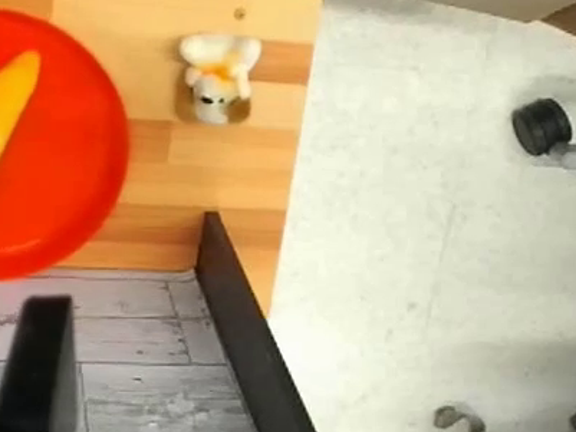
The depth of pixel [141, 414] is 56.0 cm.
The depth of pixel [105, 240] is 70.5 cm.
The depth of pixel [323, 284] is 137.2 cm.
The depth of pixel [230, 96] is 63.1 cm.
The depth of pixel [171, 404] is 57.5 cm.
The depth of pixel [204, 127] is 69.5 cm.
